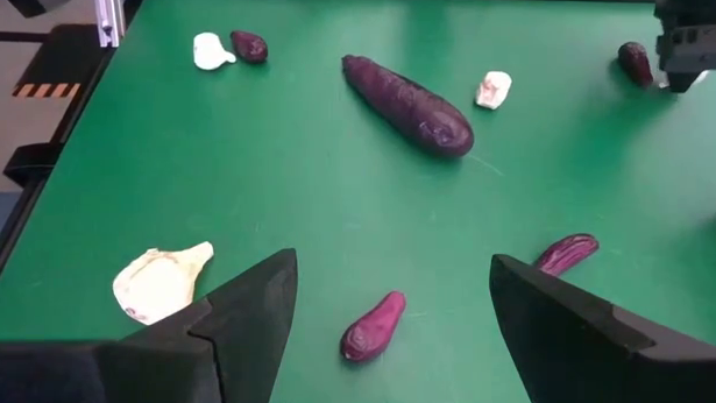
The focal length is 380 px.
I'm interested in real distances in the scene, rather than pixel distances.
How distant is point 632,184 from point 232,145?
1.162ft

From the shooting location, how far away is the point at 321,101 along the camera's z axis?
36.5cm

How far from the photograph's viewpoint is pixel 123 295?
0.720 feet

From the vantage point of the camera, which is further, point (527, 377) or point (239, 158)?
point (239, 158)

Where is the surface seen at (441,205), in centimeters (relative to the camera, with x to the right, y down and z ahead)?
(6.8, 0.3, 30.6)

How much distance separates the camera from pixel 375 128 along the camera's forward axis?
34.9 centimetres

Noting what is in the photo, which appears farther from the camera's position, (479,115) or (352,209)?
(479,115)

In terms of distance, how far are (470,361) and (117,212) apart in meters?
0.279

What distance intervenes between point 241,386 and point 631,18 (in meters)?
0.610

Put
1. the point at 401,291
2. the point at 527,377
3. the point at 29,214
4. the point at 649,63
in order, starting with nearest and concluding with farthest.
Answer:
the point at 527,377
the point at 401,291
the point at 29,214
the point at 649,63

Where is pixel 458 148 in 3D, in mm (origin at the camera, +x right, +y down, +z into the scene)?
(82, -44, 309)

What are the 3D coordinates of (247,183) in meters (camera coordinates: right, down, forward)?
(-0.091, -0.015, 0.310)

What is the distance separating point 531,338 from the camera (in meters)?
0.085

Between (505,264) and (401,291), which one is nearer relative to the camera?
(505,264)

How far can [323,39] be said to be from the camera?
1.384 ft

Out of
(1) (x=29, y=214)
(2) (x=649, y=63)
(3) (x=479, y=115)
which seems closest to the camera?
(1) (x=29, y=214)

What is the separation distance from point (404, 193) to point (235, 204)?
0.445 ft

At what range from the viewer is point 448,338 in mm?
250

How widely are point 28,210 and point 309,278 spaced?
226 mm

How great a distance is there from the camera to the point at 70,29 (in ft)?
6.047

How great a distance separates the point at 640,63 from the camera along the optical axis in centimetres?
39.9

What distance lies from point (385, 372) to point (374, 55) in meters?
0.317

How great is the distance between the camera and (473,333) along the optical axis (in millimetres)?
252
